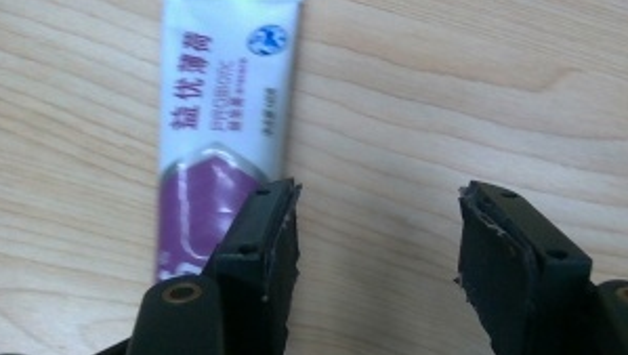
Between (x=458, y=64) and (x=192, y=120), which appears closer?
(x=192, y=120)

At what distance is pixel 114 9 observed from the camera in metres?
0.166

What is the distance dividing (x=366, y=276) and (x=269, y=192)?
0.053 m

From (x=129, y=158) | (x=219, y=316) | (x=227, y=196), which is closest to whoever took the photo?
(x=219, y=316)

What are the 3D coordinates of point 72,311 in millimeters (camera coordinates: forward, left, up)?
(138, 72, -40)

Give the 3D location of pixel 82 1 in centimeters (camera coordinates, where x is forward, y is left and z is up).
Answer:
(16.7, 8.1, 6.2)

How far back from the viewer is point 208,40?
14.9cm

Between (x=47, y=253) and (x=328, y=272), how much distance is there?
0.285 feet

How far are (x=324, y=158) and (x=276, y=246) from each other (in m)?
0.070

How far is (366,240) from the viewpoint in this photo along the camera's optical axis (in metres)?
0.140

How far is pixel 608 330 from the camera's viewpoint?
0.197 feet

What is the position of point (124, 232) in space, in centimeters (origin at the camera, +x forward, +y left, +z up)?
(14.4, 5.9, -1.7)

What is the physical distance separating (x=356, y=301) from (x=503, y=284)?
62 mm

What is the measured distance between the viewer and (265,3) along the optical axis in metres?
0.158

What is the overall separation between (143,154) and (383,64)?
0.085 metres

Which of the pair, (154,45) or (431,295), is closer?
(431,295)

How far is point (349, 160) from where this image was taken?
0.485ft

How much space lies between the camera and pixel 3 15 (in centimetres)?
16.6

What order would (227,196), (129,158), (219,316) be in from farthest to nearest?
(129,158)
(227,196)
(219,316)

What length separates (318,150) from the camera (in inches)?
5.87

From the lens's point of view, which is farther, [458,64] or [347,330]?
[458,64]

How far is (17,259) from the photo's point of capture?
0.468ft

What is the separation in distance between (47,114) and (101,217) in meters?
0.041
